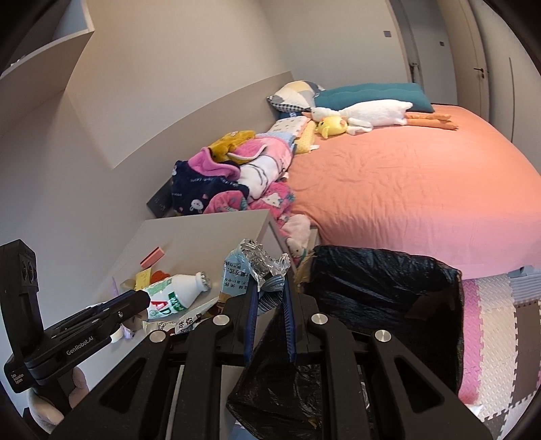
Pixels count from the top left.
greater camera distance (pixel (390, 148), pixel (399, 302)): pixel (390, 148)
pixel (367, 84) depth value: 1429 mm
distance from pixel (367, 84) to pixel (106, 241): 2175 mm
